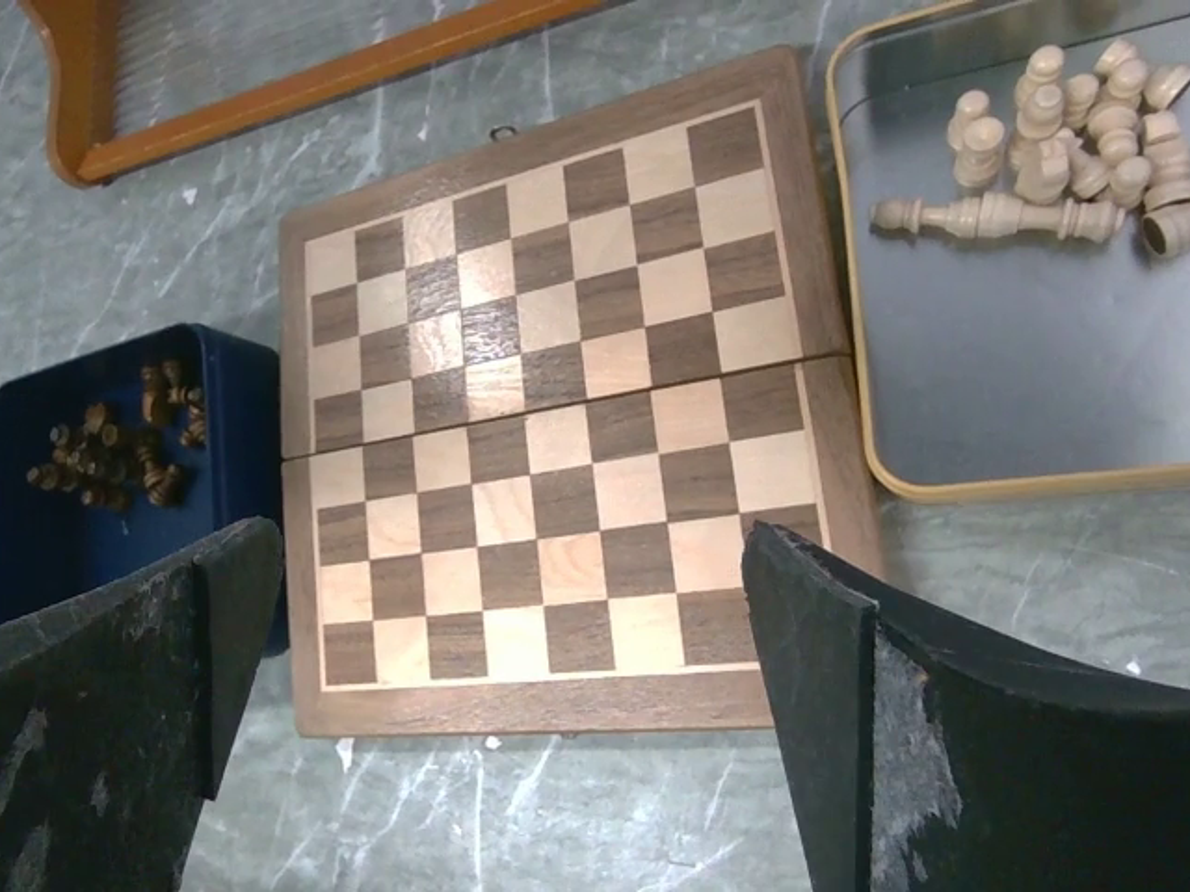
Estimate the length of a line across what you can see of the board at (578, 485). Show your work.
Physical span ~ 28.4 cm
Edges: (559, 123), (592, 728)
Span in the image = sqrt((592 - 559)**2 + (728 - 123)**2) = 606 px
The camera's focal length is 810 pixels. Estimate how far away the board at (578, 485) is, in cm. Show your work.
Distance from the camera = focal length * physical span / span in the image = 810 * 28.4 / 606 = 38.0 cm
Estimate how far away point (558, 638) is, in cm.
35.9
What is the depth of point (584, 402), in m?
0.370
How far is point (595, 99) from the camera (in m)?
0.418
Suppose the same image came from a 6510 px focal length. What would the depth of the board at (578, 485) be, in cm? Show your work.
Distance from the camera = focal length * physical span / span in the image = 6510 * 28.4 / 606 = 305.1 cm
